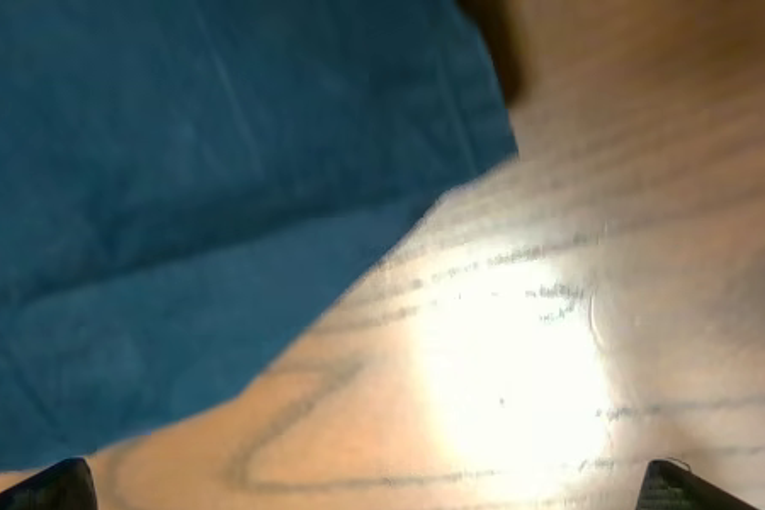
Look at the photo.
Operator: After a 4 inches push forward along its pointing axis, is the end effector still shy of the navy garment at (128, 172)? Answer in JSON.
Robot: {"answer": true}
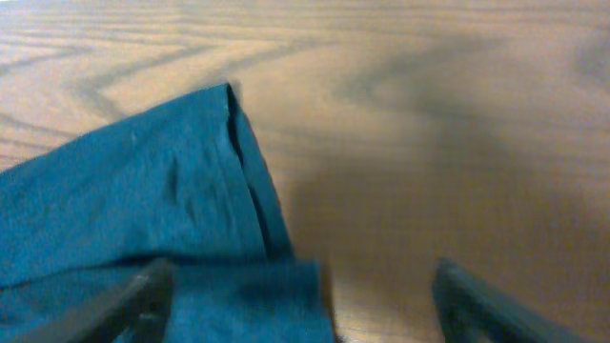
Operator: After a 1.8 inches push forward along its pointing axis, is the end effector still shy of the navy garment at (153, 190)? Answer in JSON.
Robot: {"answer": true}
